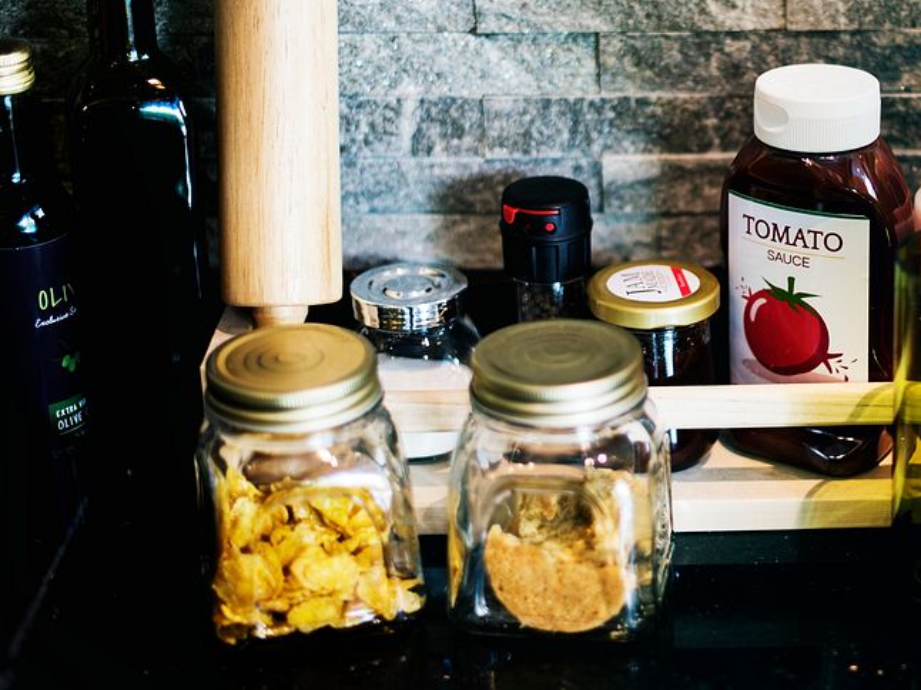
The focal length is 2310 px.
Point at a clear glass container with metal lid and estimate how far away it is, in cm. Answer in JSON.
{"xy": [559, 486], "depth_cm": 95.9}
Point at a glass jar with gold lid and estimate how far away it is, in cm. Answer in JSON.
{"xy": [304, 486], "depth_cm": 95.1}
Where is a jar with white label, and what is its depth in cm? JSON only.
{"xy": [813, 254], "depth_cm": 104.2}
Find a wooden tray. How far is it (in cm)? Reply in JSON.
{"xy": [764, 482], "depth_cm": 104.7}
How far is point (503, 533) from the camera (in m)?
0.960
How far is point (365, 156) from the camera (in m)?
1.176
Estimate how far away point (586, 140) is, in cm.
117.5
